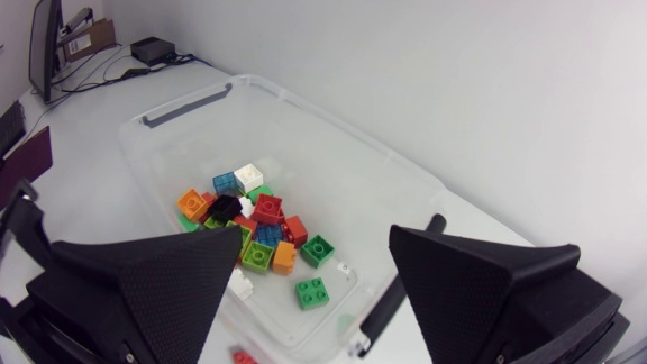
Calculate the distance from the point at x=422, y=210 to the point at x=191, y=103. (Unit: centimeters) 27.0 centimeters
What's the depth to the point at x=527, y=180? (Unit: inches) 14.5 inches
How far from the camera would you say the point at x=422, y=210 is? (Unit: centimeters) 21.5 centimeters
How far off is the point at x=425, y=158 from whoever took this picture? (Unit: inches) 19.2 inches
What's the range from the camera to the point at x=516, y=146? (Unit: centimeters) 35.5 centimeters
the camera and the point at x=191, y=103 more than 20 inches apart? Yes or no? no
